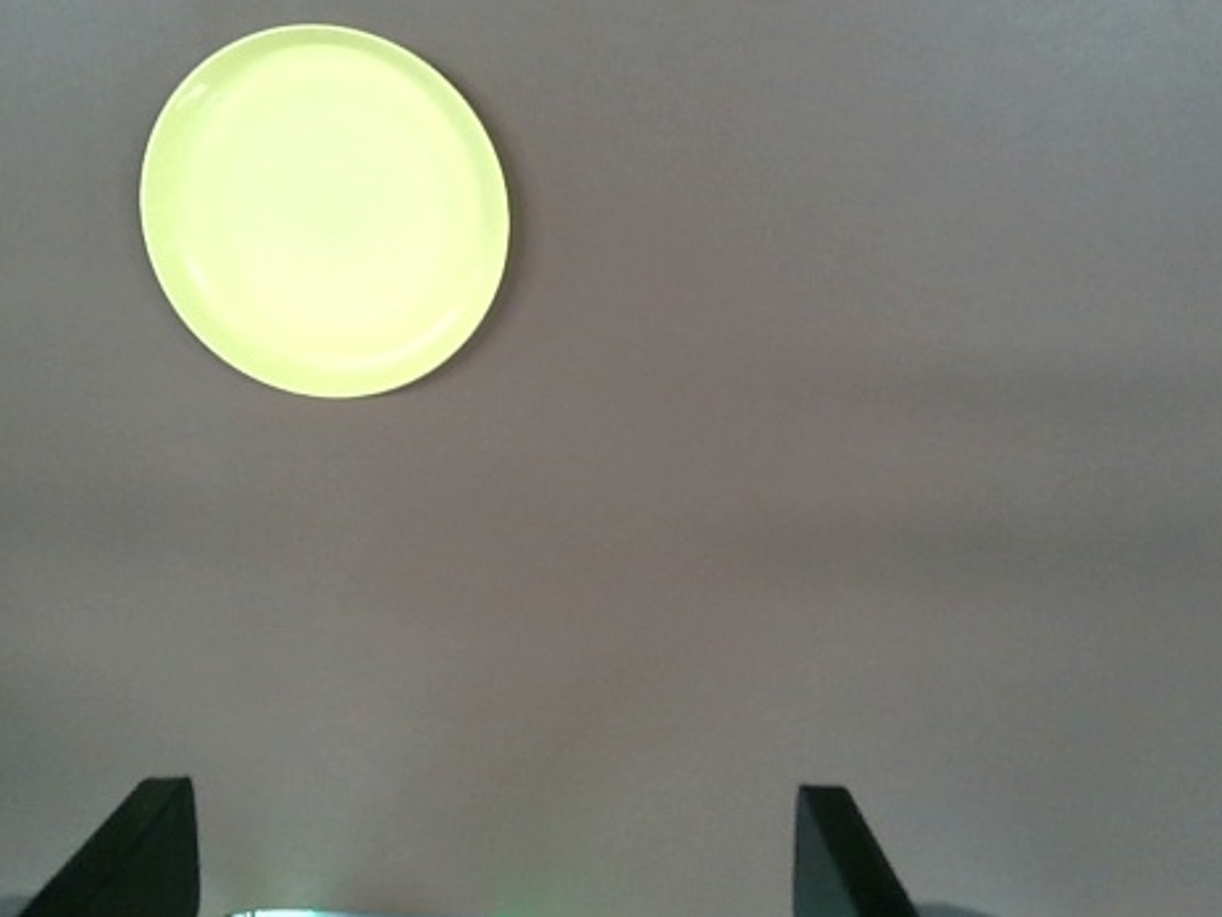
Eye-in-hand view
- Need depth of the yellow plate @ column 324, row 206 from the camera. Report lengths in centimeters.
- 52.5 centimeters.
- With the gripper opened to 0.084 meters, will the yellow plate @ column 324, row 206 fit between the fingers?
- No.
